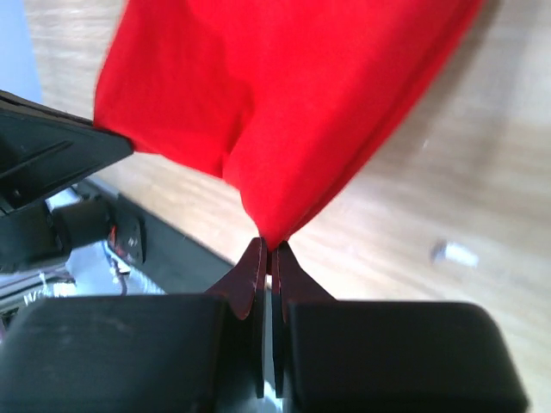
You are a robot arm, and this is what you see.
> Which object, pixel column 34, row 294 or pixel column 182, row 128, has more distance to the camera?
pixel column 34, row 294
> Okay, pixel column 188, row 335 versus pixel column 496, row 126: which one's closer to the camera?
pixel column 188, row 335
> Which lies at a shorter distance from the camera: pixel column 71, row 225 or pixel column 392, row 233?
pixel column 392, row 233
> the camera and pixel column 213, row 76 more than 0.13m apart? Reply YES or NO.
YES
> Could you tell me how far apart pixel column 71, row 225 and pixel column 188, row 335 really are? (Unit: m) Roughly is fine. Just the number.
0.47
